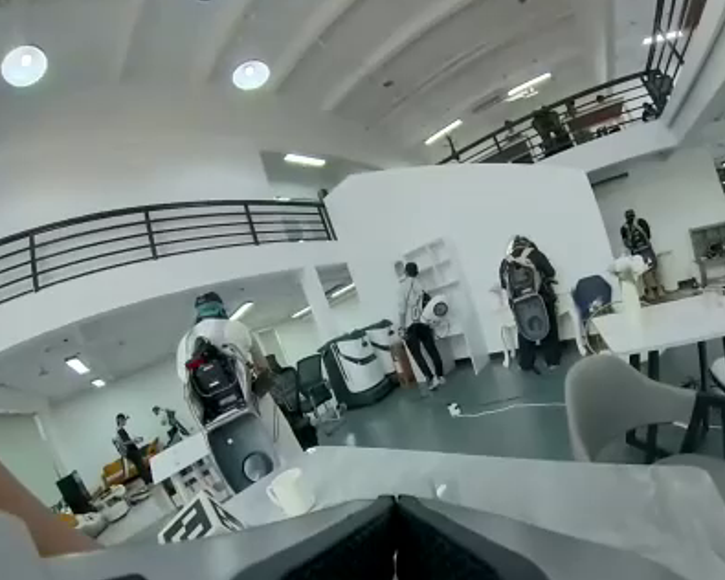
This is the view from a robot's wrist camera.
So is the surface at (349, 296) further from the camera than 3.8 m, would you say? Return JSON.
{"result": true}
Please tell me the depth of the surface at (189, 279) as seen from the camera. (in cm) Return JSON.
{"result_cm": 353.7}
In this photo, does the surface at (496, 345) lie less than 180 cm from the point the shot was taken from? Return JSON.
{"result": false}
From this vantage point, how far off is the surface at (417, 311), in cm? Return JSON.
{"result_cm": 410.0}
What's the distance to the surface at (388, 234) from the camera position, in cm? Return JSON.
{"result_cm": 460.0}
